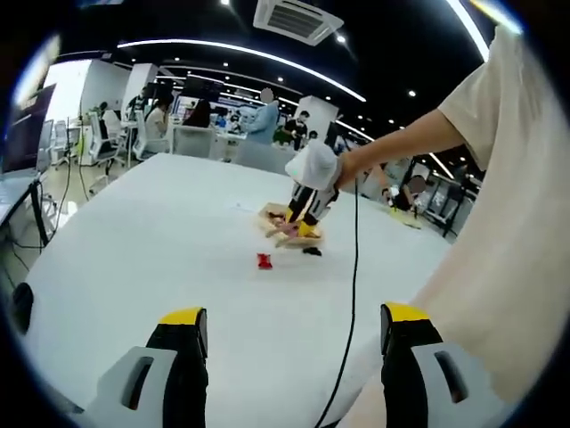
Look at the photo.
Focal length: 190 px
Estimate the camera's range to pixel (232, 73).
About 4.30 m
Estimate the camera's range to pixel (313, 221).
About 0.36 m
Estimate the camera's range to pixel (181, 82).
About 4.01 m
